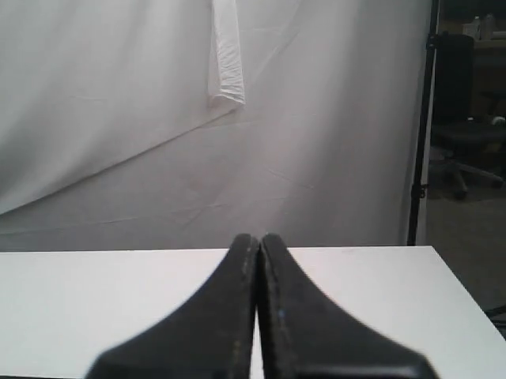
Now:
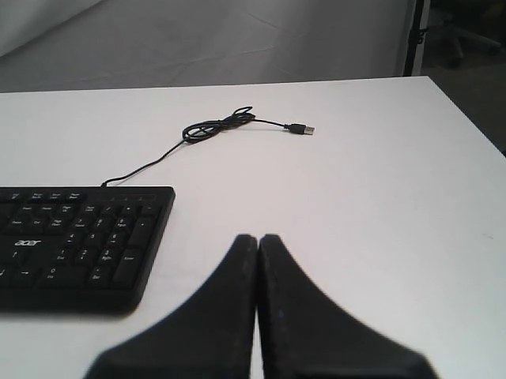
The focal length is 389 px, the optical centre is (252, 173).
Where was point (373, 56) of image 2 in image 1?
[379, 206]
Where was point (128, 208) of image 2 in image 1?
out of view
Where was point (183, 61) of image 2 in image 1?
[200, 207]
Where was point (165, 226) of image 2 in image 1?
out of view
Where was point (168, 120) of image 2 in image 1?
[184, 292]
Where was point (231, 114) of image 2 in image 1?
hidden
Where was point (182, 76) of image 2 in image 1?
[198, 220]
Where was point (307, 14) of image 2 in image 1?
[315, 170]
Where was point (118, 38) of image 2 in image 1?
[142, 187]
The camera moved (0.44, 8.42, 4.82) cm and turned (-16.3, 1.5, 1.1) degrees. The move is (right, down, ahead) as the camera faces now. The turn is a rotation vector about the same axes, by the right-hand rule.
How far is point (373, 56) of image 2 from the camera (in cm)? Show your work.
Same point in image 1: (379, 206)
Lens distortion: small
Corrected for the turn = (379, 206) rotated by (16.3, -1.5, -1.1) degrees = (369, 92)
Parallax in y = 92 − 56 = 36 px
Pixels from centre = 92 − 173 = -81 px
Depth = (focal length × move down − pixels from centre × move ahead) ÷ parallax = (389 × 8.42 − (-81) × 4.82) ÷ 36 = (3275.38 − (-390.42)) ÷ 36 = 3665.8 ÷ 36 = 101.8 cm
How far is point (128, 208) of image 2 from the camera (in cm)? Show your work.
Same point in image 1: out of view, so can't triangulate
Depth by eye ≈ 34.9 cm
